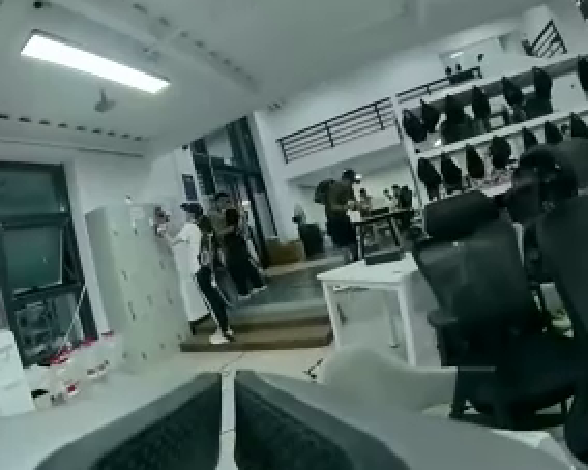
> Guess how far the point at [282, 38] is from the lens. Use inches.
104.9 in
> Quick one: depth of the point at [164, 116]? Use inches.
137.0 in
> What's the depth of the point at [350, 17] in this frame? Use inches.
102.9 in
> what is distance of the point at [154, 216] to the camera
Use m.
3.421 m
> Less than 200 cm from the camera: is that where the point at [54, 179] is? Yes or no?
no
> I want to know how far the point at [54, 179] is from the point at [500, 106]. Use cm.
459.5 cm
